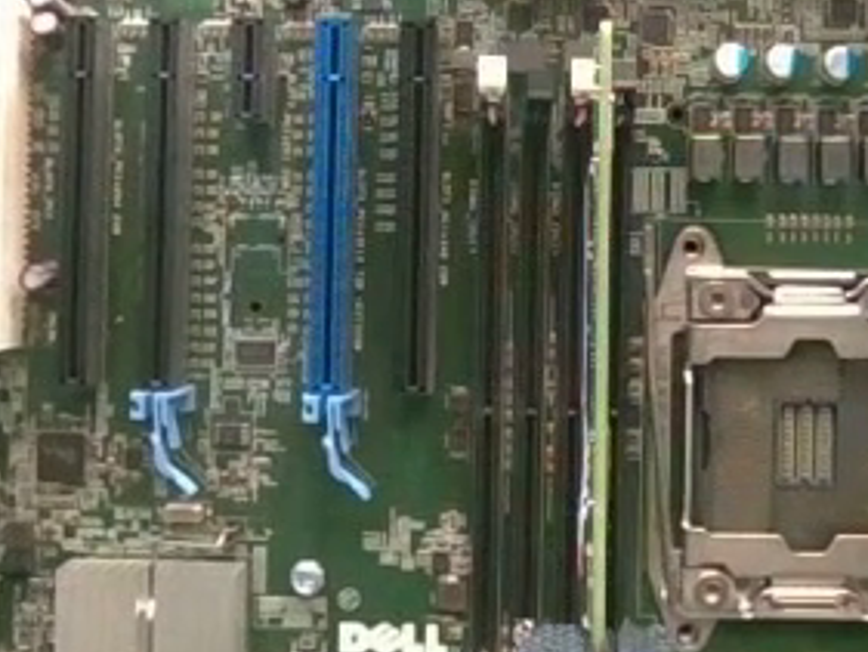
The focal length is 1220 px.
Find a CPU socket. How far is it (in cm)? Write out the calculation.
Location: (807, 446)
Opposite edges: (813, 270), (813, 619)
Size in pixels = 619 - 270 = 349 px
True size ~ 8.4 cm
Depth = focal length * true size / size in pixels = 1220 * 8.4 / 349 = 29.4 cm
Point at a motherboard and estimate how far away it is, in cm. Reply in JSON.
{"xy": [424, 261], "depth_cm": 29.6}
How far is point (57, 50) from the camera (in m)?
0.301
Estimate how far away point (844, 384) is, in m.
0.296
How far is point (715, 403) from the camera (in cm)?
29.5
